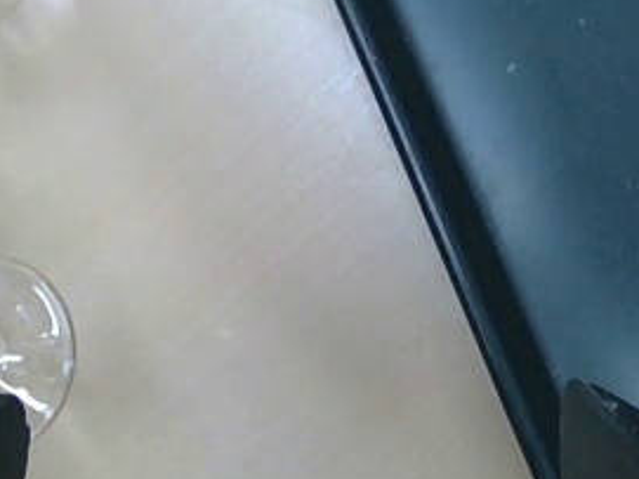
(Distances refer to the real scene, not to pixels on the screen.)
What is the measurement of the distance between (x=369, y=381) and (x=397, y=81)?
9.4 centimetres

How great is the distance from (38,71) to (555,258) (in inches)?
7.53

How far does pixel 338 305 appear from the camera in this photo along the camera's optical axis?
0.975 ft

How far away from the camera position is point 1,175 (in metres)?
0.333

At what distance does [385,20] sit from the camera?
0.302 m

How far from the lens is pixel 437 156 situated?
0.954 feet

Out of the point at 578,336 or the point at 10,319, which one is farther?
the point at 10,319

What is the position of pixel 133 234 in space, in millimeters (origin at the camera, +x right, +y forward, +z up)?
(-63, 318, 1)

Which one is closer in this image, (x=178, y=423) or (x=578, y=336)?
(x=578, y=336)

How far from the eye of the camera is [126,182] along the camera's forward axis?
1.054 feet

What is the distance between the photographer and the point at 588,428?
133 mm

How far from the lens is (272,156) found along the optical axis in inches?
12.21

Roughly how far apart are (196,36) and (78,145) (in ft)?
0.183

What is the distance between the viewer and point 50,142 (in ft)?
1.085

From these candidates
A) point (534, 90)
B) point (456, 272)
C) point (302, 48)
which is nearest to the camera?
point (456, 272)

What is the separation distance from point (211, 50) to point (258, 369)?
10.9cm

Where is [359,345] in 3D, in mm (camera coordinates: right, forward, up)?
(13, 293, -34)

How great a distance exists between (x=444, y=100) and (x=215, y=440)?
5.17 inches

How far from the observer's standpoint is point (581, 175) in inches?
11.21

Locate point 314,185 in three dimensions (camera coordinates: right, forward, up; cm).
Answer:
(-0.2, 30.5, 1.7)

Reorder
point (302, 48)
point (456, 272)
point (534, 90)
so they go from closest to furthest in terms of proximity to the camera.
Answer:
point (456, 272) < point (534, 90) < point (302, 48)

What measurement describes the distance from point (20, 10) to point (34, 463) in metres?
0.162

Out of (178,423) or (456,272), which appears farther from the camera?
(178,423)
